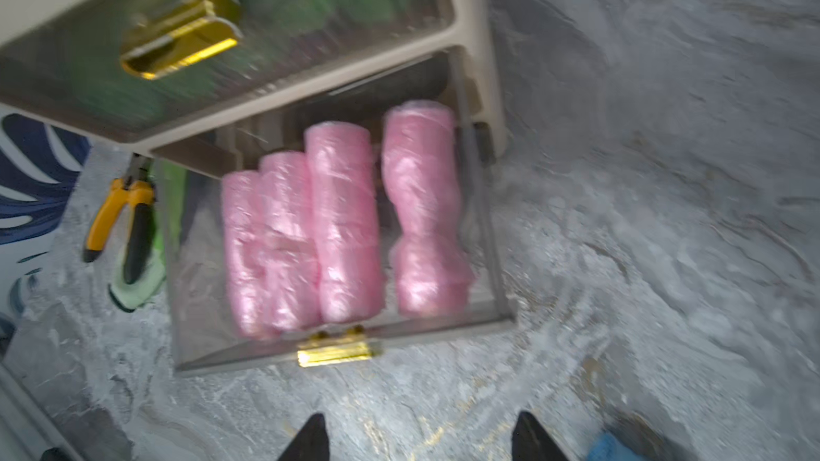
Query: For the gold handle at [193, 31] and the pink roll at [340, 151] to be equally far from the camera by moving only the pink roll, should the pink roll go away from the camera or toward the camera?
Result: Toward the camera.
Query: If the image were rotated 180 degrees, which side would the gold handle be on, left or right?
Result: Right.
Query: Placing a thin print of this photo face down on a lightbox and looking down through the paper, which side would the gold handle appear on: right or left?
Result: Right.
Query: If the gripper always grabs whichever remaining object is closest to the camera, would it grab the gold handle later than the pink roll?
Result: No.
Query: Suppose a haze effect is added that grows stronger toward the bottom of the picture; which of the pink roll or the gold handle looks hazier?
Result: The pink roll.
